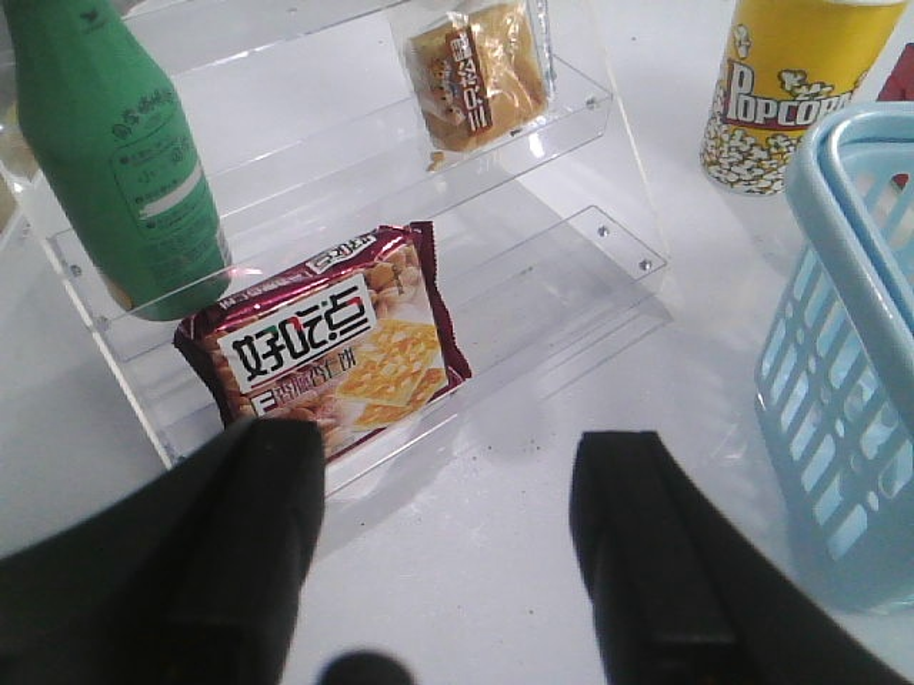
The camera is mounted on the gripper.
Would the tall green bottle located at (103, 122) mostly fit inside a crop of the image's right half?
no

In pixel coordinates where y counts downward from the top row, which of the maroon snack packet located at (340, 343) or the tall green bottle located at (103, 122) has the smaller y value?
the tall green bottle

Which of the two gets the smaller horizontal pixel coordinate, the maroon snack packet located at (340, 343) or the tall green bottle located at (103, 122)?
the tall green bottle

